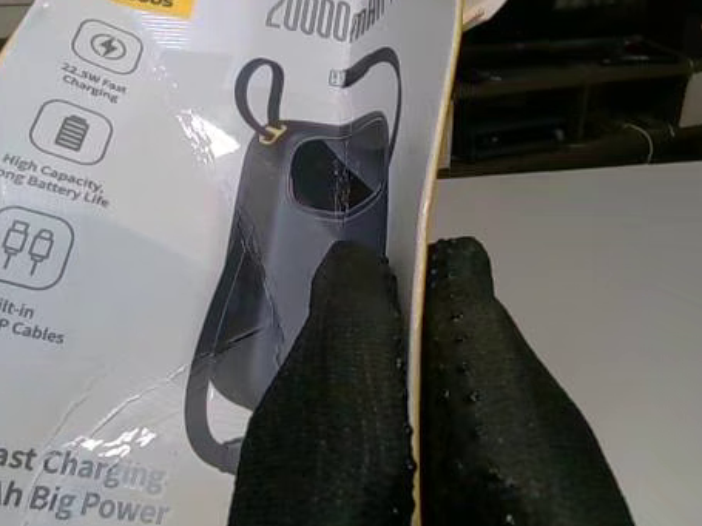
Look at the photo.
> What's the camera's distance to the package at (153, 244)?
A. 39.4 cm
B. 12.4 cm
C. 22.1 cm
B.
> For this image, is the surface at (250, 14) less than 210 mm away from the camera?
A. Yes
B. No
A.
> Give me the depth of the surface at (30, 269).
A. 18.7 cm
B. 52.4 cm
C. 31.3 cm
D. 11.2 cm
D.
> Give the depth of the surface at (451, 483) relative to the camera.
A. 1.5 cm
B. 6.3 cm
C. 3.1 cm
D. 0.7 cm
B.
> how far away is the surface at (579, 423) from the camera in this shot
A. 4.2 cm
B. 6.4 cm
B.
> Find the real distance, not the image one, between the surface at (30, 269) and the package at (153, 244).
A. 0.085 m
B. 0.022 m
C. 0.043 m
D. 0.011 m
B.
